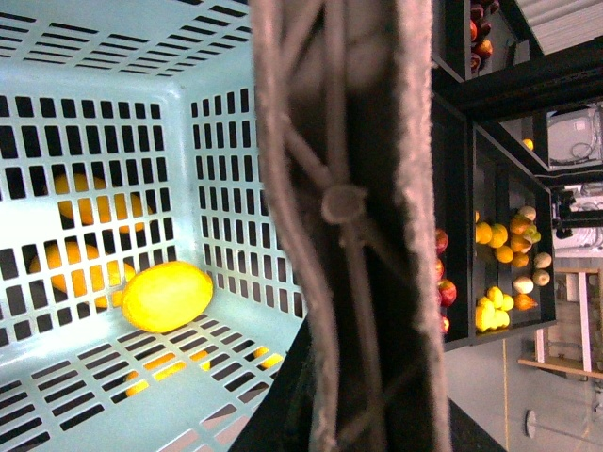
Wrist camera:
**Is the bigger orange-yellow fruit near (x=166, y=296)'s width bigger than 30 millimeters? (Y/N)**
Y

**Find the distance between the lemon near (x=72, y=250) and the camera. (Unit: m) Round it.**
~0.29 meters

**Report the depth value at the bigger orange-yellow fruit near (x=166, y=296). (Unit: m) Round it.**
~0.32 meters

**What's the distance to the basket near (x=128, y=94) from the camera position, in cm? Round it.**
~30 centimeters

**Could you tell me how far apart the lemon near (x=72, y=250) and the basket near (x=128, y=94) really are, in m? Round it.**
~0.13 meters

